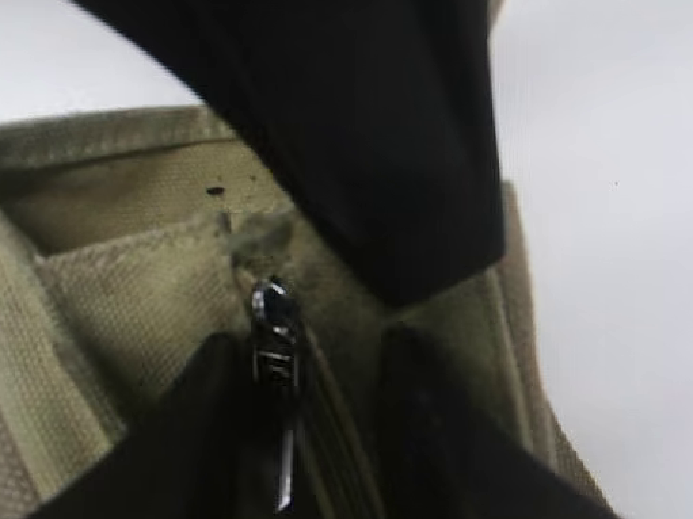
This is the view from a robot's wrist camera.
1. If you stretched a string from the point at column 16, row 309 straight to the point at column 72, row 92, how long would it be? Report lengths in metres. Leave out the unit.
0.229
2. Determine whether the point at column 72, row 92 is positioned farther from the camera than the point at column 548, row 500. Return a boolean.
True
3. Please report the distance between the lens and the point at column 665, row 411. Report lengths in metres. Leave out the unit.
0.277
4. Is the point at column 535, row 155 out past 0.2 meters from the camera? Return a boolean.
True
